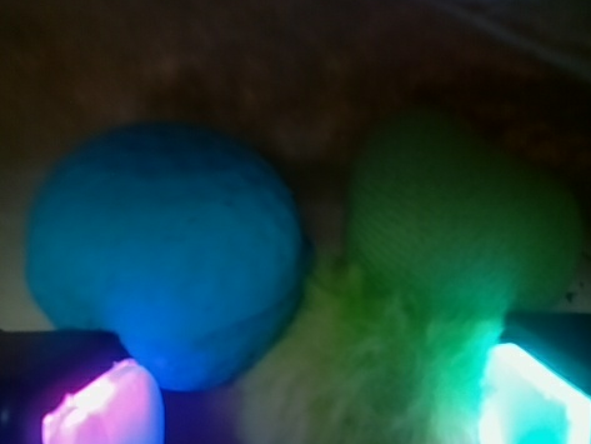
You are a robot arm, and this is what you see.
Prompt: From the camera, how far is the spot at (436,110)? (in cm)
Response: 7 centimeters or so.

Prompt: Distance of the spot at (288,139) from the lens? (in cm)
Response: The depth is 8 centimeters.

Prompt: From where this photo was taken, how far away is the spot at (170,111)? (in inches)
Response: That's 3 inches.

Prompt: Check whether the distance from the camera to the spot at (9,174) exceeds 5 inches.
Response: No.

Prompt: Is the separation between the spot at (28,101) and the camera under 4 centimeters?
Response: No.

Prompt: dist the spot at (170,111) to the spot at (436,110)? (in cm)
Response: Around 5 centimeters, point to point.

